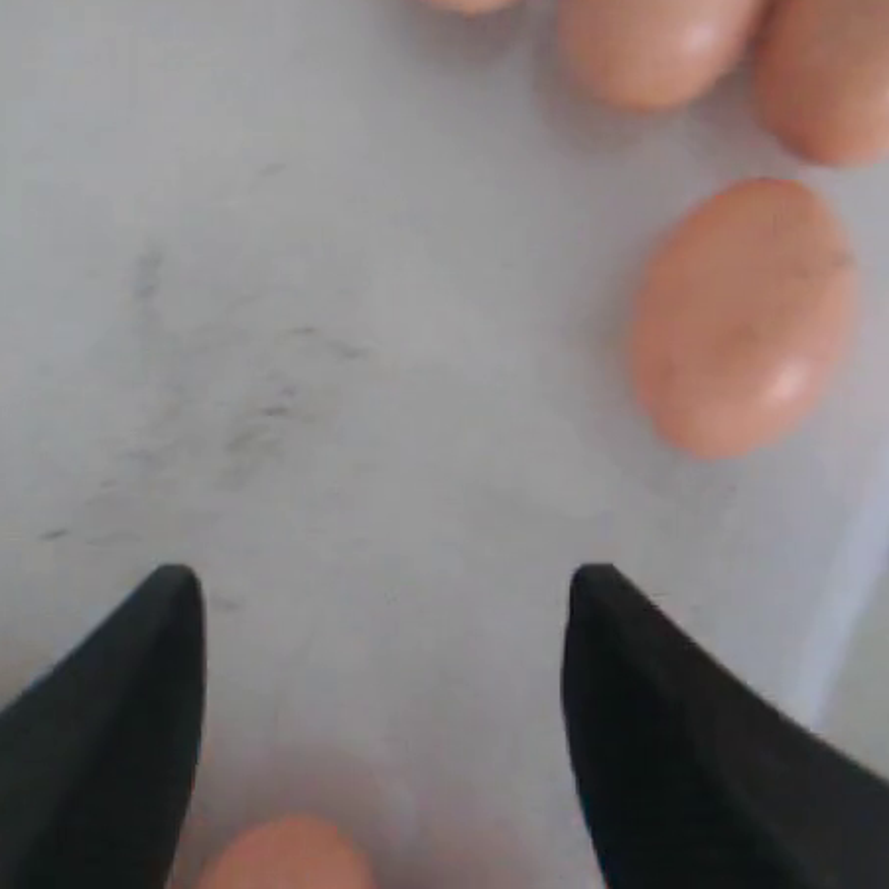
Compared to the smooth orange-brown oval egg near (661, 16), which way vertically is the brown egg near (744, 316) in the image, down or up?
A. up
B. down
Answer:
B. down
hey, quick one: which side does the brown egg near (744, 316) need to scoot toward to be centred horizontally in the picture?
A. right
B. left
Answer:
B. left
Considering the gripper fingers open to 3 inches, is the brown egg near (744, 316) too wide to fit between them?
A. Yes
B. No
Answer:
B. No
